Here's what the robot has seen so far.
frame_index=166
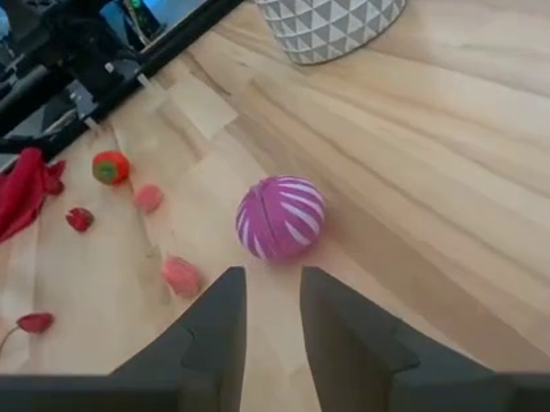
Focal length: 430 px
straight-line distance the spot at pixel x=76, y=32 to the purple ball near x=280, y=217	55 cm
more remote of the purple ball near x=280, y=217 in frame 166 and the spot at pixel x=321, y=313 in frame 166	The purple ball near x=280, y=217 in frame 166
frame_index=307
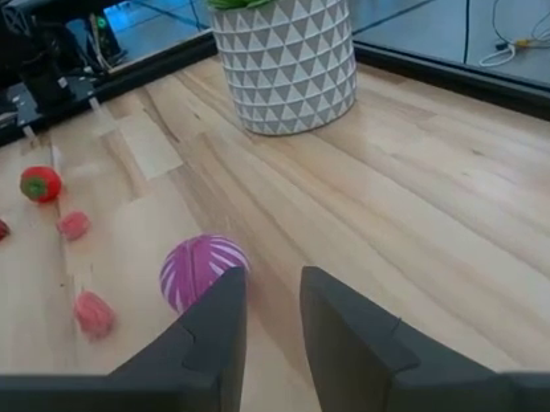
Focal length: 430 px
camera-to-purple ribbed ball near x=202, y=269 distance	25 cm
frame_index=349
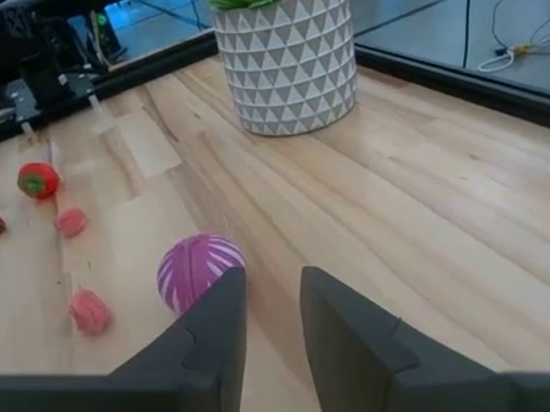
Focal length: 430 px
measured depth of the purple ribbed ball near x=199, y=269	25 cm
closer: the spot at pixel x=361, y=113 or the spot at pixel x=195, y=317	The spot at pixel x=195, y=317
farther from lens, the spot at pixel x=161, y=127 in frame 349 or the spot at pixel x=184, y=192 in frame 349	The spot at pixel x=161, y=127 in frame 349
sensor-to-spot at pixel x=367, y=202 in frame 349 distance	33 cm
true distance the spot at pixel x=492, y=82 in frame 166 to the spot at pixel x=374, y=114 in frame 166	8 cm
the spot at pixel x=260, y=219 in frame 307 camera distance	34 cm
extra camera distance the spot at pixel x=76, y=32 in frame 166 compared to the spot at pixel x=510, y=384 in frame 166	58 cm
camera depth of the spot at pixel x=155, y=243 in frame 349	34 cm
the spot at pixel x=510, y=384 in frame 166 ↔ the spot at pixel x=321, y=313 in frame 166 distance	5 cm
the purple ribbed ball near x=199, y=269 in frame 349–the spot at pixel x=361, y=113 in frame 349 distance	26 cm
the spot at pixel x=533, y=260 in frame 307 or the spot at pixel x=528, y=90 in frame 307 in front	The spot at pixel x=533, y=260 in frame 307
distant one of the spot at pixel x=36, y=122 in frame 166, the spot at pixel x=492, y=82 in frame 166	The spot at pixel x=36, y=122 in frame 166
